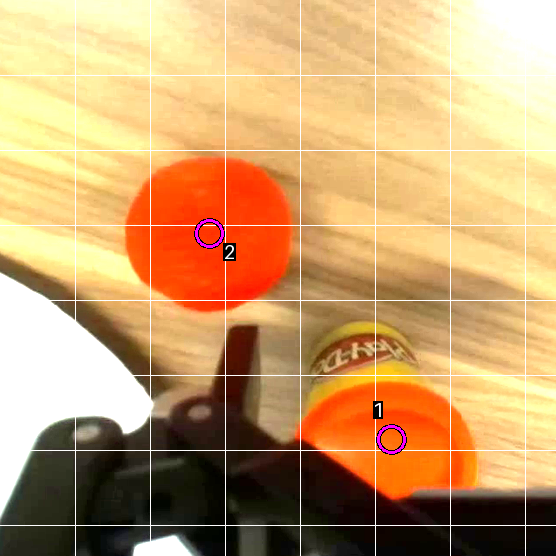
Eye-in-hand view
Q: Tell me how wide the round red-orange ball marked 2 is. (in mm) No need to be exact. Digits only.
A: 44
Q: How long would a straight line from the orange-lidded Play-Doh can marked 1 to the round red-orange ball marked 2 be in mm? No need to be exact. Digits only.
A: 71
